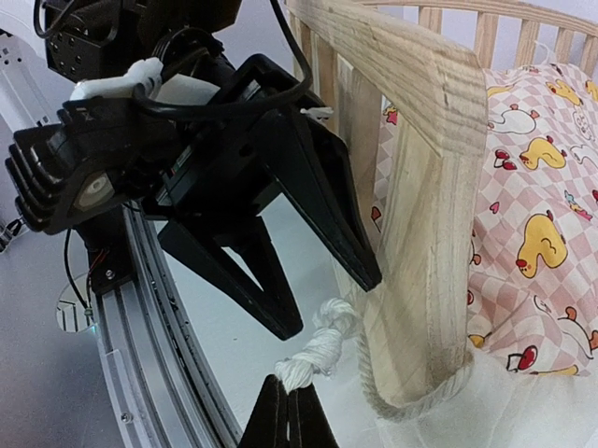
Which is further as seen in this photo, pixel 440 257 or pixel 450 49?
pixel 440 257

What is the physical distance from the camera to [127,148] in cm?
8.9

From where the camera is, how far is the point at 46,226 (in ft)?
0.26

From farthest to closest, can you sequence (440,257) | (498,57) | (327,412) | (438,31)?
1. (498,57)
2. (438,31)
3. (327,412)
4. (440,257)

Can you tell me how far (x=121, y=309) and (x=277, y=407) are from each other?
1.205 feet

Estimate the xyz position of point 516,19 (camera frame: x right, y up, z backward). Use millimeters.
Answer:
(322, 296, -317)

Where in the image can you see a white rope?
[322, 350]

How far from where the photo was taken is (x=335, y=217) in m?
0.12

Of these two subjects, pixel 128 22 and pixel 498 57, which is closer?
pixel 128 22

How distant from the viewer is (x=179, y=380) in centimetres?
29.7

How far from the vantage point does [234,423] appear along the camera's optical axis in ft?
0.89

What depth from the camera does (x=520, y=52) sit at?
0.33 m

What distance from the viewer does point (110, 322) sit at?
0.35 metres

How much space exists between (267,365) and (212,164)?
248 millimetres

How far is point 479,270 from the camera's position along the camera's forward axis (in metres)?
0.20

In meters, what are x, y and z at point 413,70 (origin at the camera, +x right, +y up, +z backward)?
(0.035, 0.045, -0.081)

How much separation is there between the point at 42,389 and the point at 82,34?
0.40 m

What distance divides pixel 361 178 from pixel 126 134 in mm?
136
